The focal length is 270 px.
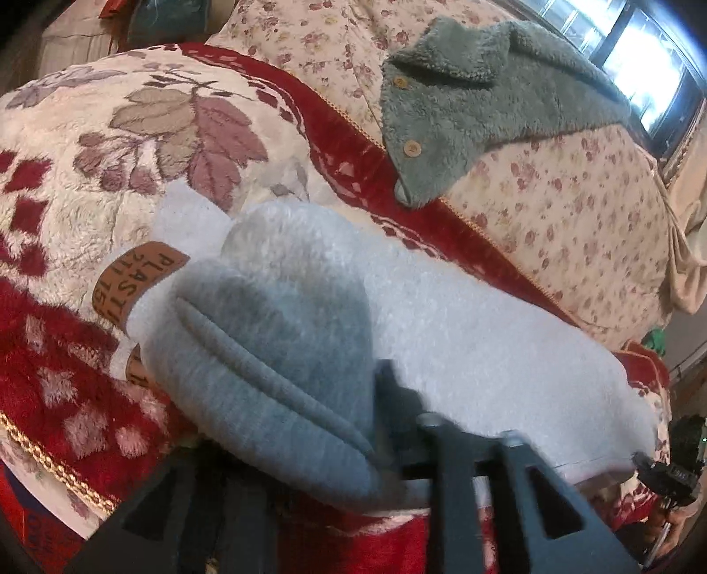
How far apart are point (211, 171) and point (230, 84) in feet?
0.495

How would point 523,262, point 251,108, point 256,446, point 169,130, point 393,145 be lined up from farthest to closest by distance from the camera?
1. point 523,262
2. point 393,145
3. point 251,108
4. point 169,130
5. point 256,446

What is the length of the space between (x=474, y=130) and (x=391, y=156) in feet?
0.467

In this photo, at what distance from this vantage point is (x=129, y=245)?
11.4cm

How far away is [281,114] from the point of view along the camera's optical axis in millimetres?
260

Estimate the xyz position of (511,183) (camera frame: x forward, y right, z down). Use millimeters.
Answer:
(400, 289, -208)

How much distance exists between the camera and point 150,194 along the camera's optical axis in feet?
0.412

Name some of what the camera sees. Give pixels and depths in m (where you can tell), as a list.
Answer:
- brown leather label (136, 287)
- grey sweatpants (397, 318)
- floral bedspread (574, 211): 0.409 m
- bright window (645, 66)

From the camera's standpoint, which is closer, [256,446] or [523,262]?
[256,446]

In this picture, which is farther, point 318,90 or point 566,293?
point 566,293

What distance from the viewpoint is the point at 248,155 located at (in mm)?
209

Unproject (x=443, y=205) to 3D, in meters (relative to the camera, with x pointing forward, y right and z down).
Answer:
(0.398, 0.147, -0.147)

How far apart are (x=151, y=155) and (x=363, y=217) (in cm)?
26.4

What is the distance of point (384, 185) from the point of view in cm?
37.9

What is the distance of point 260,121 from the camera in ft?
0.746

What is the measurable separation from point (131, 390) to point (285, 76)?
1.431 feet

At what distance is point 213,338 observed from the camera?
0.076 metres

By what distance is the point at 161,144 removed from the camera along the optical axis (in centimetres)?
13.2
